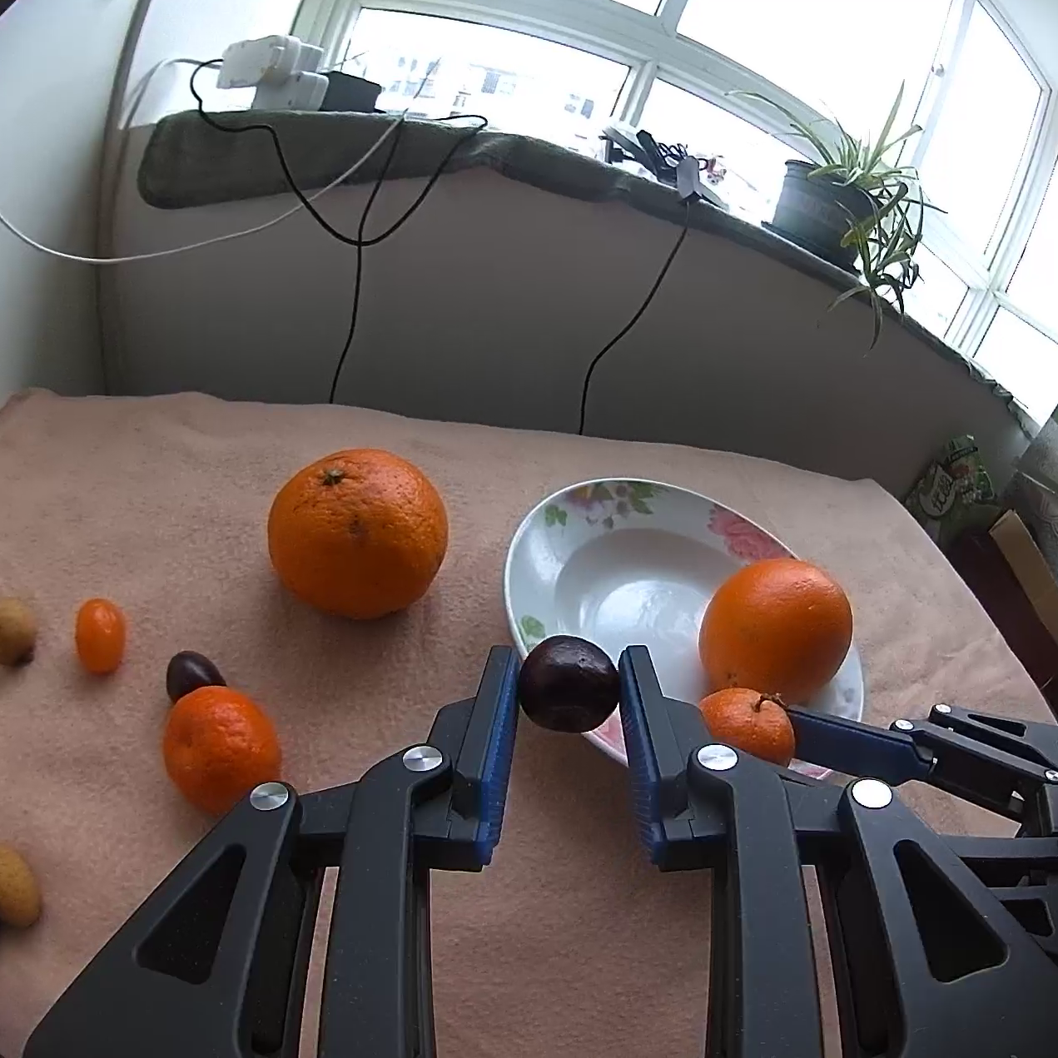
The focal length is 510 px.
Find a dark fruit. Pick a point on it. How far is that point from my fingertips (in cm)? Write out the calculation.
Where the fingertips would meet: pixel (569, 663), depth ≈ 13.1 cm
Dark fruit: pixel (568, 676), depth ≈ 10.9 cm
Forward = object depth − fingertip depth = 10.9 − 13.1 = -2.2 cm
Right of the fingertips ≈ 0.0 cm
Down from the fingertips ≈ -0.3 cm
Total distance = √(forward² + right² + down²) = √((-2.2)² + 0.0² + (-0.3)²) = 2.2 cm
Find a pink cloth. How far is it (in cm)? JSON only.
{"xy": [577, 951], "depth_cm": 12.1}
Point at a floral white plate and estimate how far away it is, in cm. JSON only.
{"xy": [618, 563], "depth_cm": 25.6}
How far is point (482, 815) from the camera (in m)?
0.07
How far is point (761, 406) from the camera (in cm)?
57.0
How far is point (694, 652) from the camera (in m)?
0.24
